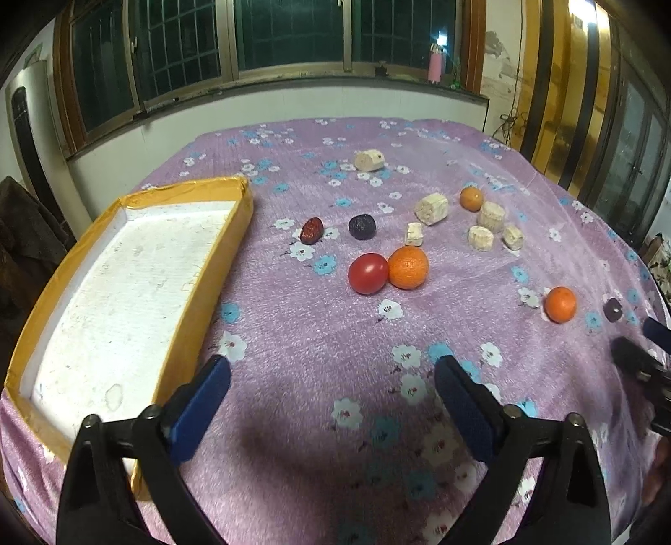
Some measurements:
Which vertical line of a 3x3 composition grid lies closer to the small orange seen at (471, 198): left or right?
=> Right.
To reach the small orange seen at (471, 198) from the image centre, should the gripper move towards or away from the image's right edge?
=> Towards.
